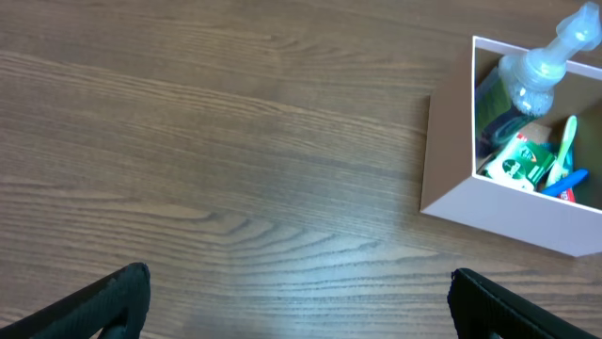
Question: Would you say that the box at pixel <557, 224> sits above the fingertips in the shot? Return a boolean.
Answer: True

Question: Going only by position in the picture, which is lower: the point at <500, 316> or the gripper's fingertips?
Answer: The point at <500, 316>

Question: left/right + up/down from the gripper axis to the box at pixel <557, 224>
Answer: 249 millimeters to the right; 104 millimeters down

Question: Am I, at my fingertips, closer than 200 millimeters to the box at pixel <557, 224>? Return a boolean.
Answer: False

